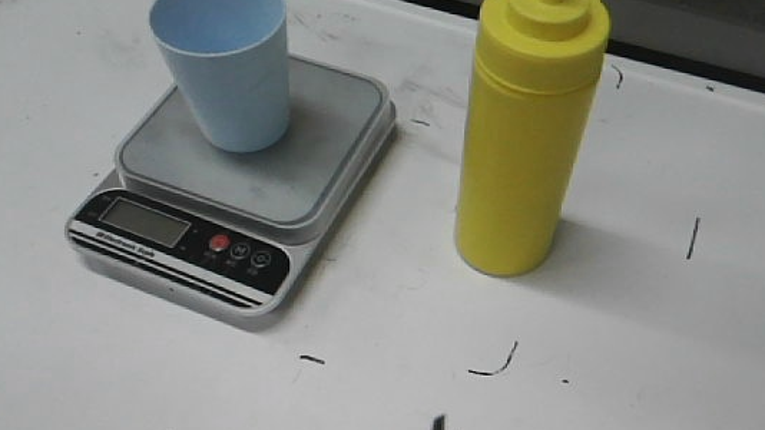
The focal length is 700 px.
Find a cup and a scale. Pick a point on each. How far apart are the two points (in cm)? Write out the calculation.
Cup: at (219, 30), depth ≈ 42.5 cm
Scale: at (199, 224), depth ≈ 43.7 cm
Gap across the image ≈ 11.5 cm
Depth gap = 43.7 − 42.5 = 1.2 cm
Straight-line distance = √(gap across the image² + depth gap²) = √(11.5² + 1.2²) = 11.6 cm
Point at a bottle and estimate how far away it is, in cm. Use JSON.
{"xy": [543, 29], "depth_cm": 31.3}
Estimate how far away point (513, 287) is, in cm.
44.2
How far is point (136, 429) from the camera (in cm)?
38.5
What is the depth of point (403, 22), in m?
0.59
